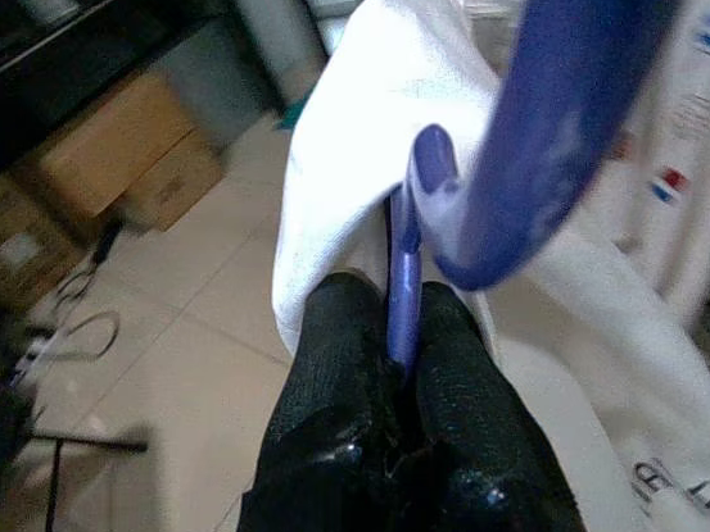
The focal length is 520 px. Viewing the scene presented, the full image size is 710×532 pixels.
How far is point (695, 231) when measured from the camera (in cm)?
66.4

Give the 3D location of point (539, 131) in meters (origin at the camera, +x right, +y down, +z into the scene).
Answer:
(0.023, -0.017, 0.063)

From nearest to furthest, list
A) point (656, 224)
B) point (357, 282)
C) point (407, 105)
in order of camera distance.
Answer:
point (357, 282), point (407, 105), point (656, 224)

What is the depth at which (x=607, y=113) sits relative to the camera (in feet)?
0.20

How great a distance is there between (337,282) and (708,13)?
0.57 m

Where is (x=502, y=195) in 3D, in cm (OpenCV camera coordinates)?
(1.9, -0.9, 6.8)

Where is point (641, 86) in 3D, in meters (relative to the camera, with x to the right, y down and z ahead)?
(0.035, -0.022, 0.063)

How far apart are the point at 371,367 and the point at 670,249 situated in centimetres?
78.5

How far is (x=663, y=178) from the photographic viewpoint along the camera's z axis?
654 mm

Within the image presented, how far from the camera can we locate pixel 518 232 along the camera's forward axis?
68mm

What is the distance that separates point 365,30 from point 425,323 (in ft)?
0.30

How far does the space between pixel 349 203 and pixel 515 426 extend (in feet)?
0.16

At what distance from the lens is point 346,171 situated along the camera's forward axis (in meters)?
0.10

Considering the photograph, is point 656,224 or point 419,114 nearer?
point 419,114

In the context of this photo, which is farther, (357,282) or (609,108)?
(357,282)

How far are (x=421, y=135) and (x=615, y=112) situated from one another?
2.7 cm

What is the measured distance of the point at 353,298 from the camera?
0.08m

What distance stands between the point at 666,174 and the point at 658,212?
64 mm

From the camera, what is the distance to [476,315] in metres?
0.08

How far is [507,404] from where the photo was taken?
66 millimetres

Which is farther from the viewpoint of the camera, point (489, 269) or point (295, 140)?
point (295, 140)

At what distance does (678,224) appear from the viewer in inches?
26.66

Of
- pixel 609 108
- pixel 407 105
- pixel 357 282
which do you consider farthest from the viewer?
pixel 407 105
